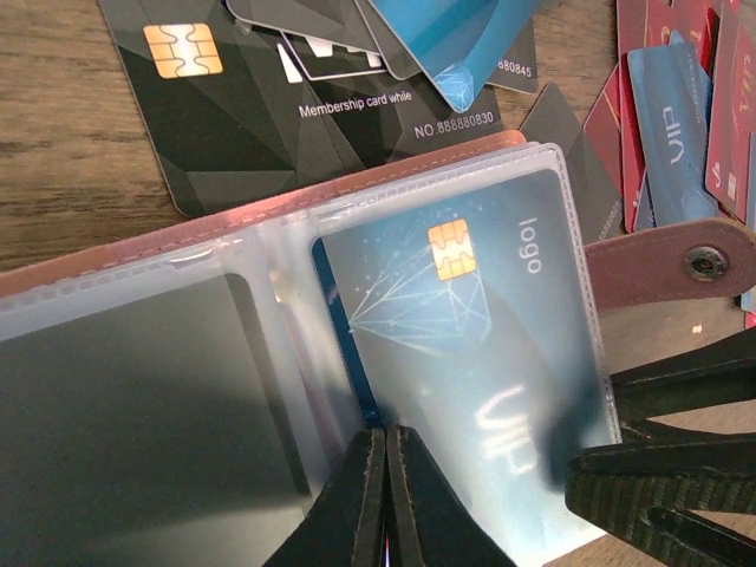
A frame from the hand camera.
If the blue credit card at pixel (457, 40) drifted to the left in the image and the red card at pixel (734, 117) didn't move, would the two get closer horizontally?
(A) no
(B) yes
Answer: (A) no
Approaching the blue credit card at pixel (457, 40) to sweep it over to the red card at pixel (734, 117): come at it from the left or right, in camera terms?
(A) left
(B) right
Answer: (A) left
In a depth map from this camera where larger values mean farther, would the red card at pixel (734, 117) have a larger value than the blue credit card at pixel (457, 40)?
(A) yes
(B) no
Answer: (A) yes
